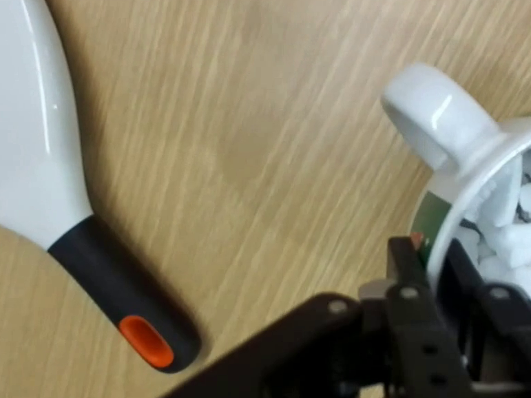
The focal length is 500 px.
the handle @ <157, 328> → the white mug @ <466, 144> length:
211 mm
